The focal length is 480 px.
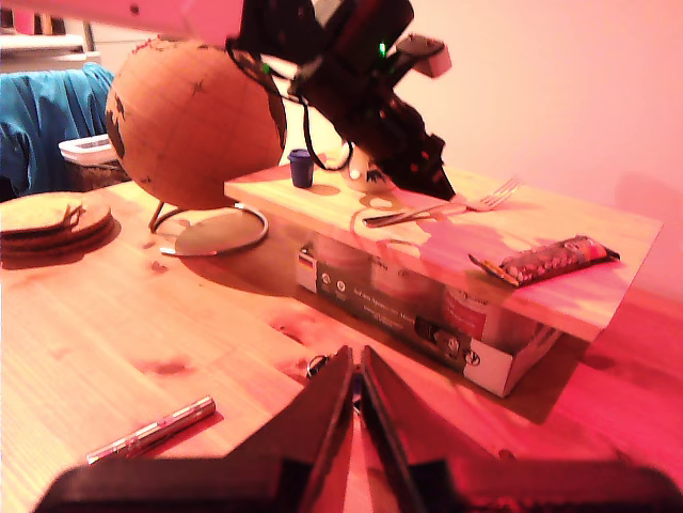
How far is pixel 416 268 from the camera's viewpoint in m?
0.478

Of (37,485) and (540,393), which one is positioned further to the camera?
(540,393)

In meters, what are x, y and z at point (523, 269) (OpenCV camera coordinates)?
(0.156, 0.012, 0.433)

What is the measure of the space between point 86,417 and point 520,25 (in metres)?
0.731

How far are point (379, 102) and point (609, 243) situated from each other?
0.289 metres

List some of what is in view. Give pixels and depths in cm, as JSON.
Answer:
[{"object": "shelf", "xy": [598, 278], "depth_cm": 45.1}, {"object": "metallic fork", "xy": [448, 208], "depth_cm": 57.6}]

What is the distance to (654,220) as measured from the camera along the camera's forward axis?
1.907 ft

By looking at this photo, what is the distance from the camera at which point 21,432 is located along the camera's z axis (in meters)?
0.434

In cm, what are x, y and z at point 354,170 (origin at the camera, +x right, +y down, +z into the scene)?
(0.8, -10.8, 60.8)

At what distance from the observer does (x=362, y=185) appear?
2.006 ft

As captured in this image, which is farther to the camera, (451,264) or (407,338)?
(407,338)

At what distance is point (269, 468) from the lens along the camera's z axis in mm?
56

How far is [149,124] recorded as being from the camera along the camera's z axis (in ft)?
2.151

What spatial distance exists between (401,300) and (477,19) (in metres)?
0.464

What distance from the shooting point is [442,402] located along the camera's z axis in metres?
0.495

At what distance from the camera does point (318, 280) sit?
0.643 m

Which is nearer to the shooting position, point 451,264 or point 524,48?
point 451,264

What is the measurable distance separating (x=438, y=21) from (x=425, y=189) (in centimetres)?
41.8
